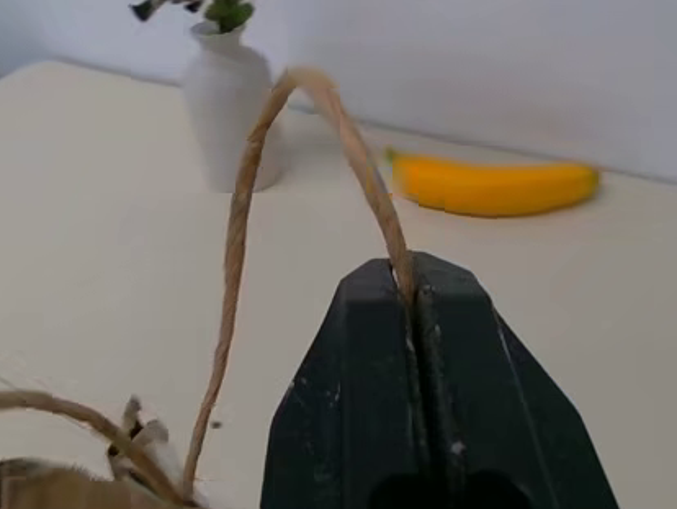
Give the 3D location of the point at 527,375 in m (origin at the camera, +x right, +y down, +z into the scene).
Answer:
(0.020, 0.013, 0.069)

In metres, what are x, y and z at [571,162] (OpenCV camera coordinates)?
(0.213, -0.084, 0.588)

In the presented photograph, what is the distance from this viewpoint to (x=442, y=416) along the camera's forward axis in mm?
65

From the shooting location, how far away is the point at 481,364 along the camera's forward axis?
0.069 metres

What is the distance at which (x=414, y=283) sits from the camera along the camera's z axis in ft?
0.279

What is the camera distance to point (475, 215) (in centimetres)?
54.1

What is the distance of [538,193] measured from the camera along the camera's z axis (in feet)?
1.756

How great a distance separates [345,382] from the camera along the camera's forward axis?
0.067 m

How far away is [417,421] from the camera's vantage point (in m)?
0.065

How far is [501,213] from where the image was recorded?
21.11 inches

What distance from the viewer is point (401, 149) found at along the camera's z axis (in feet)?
2.030
